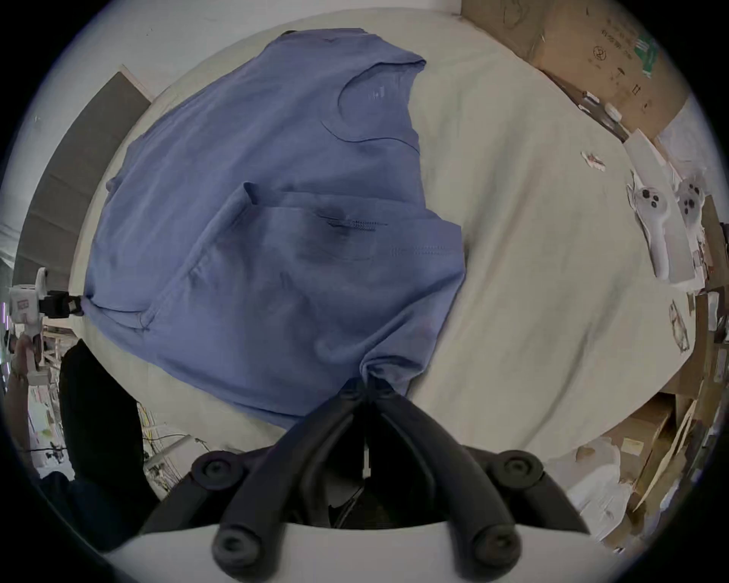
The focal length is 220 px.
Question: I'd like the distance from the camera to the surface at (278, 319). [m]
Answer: Around 0.123 m.

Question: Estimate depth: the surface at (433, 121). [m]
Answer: Around 0.137 m.

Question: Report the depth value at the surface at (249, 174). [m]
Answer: Around 0.140 m.

